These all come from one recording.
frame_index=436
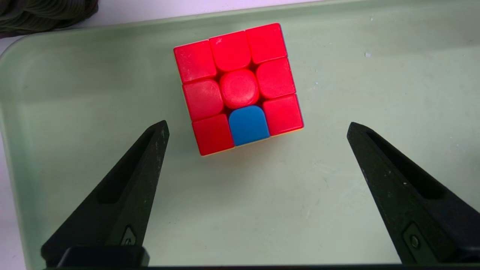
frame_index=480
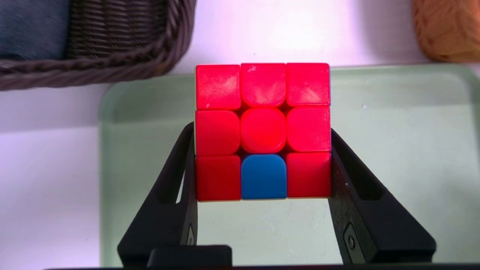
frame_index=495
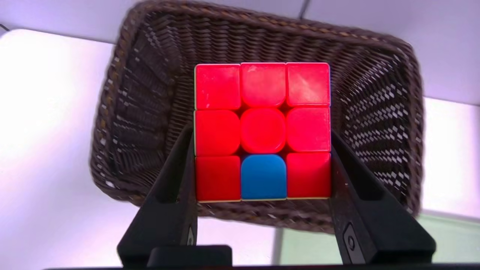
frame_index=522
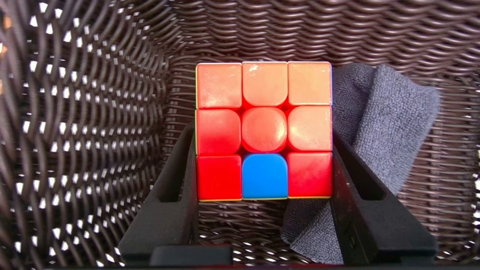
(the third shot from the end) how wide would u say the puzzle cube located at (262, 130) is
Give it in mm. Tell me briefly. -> 59 mm or so.
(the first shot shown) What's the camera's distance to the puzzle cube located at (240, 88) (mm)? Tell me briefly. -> That's 120 mm.
